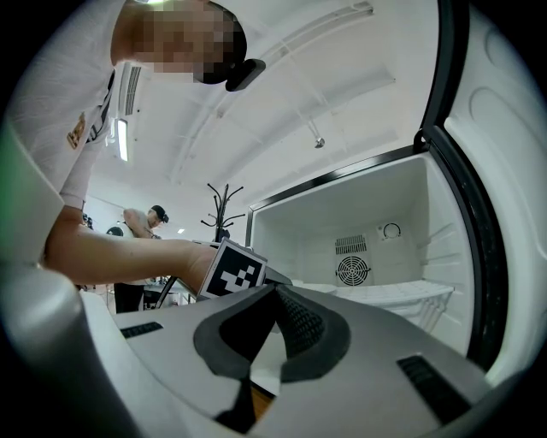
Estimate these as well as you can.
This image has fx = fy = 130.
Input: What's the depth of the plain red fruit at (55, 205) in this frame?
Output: I can't find the plain red fruit in this picture.
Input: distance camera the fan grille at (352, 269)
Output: About 0.38 metres.
